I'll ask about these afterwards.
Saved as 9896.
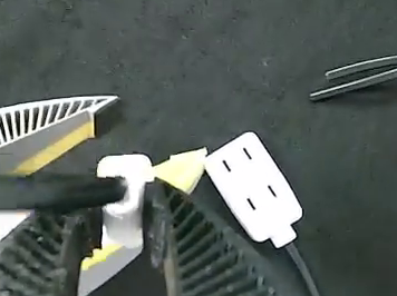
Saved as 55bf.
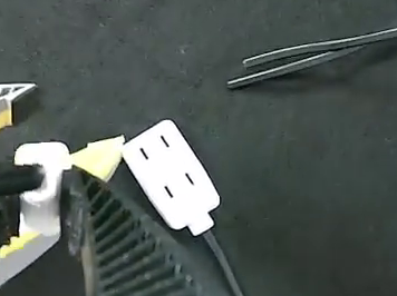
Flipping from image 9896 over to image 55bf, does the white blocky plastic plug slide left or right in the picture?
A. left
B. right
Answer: A
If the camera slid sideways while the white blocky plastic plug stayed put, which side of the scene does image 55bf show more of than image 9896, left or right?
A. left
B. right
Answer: B
